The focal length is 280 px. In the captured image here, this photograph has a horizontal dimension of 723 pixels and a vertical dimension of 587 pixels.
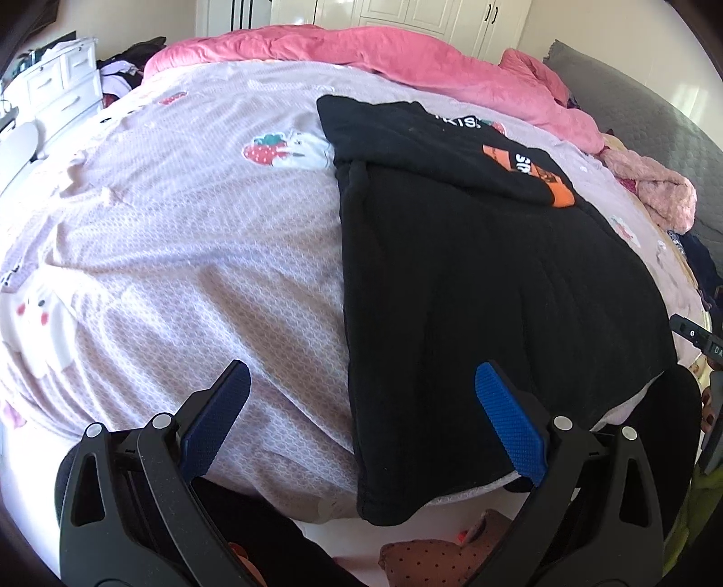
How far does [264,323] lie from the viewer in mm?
132

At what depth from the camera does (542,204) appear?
10.68 inches

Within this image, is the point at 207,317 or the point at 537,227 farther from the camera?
the point at 537,227

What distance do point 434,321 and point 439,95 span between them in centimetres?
54.3

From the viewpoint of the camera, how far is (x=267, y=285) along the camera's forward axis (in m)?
0.145

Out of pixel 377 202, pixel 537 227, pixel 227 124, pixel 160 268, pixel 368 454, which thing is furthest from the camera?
pixel 227 124

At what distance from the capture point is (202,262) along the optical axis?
14.2cm

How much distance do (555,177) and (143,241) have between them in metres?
0.478

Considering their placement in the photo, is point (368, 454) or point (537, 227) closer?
point (368, 454)

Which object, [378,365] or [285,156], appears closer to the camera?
[378,365]

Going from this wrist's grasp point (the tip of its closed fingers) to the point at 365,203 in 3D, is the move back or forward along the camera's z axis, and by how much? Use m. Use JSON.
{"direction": "forward", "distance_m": 0.052}

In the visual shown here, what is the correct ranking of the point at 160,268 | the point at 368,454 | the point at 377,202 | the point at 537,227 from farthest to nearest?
the point at 537,227 > the point at 377,202 > the point at 160,268 > the point at 368,454

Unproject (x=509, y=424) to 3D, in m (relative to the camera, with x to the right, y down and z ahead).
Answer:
(0.049, 0.045, 0.075)

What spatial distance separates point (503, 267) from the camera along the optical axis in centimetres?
18.3

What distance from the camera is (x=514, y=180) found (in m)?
0.270

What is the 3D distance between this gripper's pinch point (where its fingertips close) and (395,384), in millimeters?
21

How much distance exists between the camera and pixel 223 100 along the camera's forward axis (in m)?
0.303

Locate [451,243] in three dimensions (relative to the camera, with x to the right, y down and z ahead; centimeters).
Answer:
(6.2, -3.0, 18.3)

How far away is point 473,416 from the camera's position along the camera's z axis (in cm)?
12.1

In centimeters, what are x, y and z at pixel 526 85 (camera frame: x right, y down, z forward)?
(41.9, -51.4, 46.9)

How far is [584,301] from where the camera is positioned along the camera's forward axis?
0.183 metres

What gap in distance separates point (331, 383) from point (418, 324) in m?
0.052

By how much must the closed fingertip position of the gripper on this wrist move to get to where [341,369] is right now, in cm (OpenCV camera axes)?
(-0.9, 0.5, 0.1)

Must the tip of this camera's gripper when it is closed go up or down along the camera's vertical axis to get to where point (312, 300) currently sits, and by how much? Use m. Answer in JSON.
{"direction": "up", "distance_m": 0.028}

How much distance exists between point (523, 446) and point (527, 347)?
10.1 cm

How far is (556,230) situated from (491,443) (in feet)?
0.780

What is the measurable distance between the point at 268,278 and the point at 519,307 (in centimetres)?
15.8
